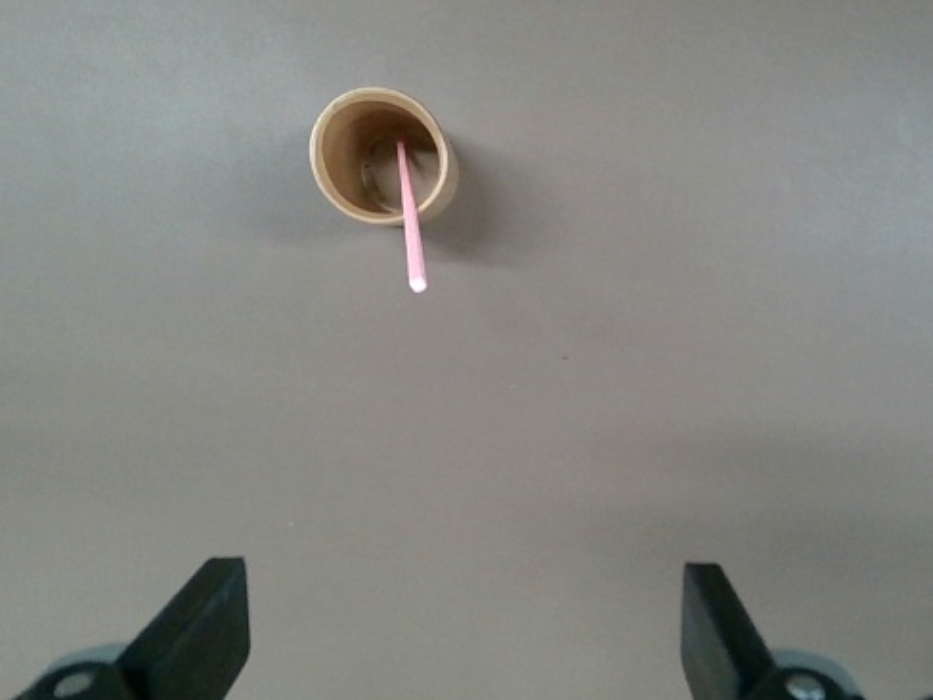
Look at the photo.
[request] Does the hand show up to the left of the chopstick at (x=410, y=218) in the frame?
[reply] No
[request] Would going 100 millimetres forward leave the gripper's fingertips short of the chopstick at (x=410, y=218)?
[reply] Yes
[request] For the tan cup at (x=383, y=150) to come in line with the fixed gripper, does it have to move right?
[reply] Yes
